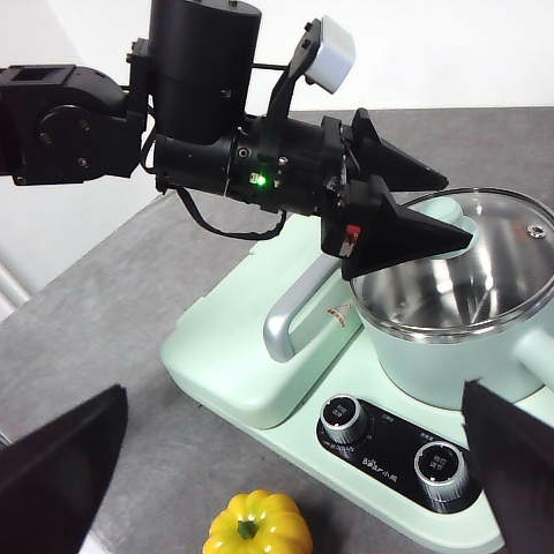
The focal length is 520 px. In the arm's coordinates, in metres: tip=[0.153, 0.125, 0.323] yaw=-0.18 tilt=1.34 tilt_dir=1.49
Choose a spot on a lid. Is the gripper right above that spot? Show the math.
Lid: pixel (522, 242)
Spot straight below the gripper: below the picture
Gap right in the picture ~ 0.114 m
Gap up in the picture ~ 0.243 m
Picture right, in the arm's axes = (cos(yaw), sin(yaw)) = (cos(-0.18), sin(-0.18)) = (0.984, -0.179)
Picture up, in the arm's axes = (-sin(yaw), cos(yaw)) = (0.179, 0.984)
Move = gap right * picture right + gap up * picture up = 0.114 * (0.984, -0.179) + 0.243 * (0.179, 0.984) = (0.156, 0.219) m
Goal = tip + move = (0.153, 0.125) + (0.156, 0.219) = (0.309, 0.344) m
Length of the move = sqrt(0.156**2 + 0.219**2) = 0.269 m
Lined up (within 0.02 m)? 0.269 >= 0.02, so no
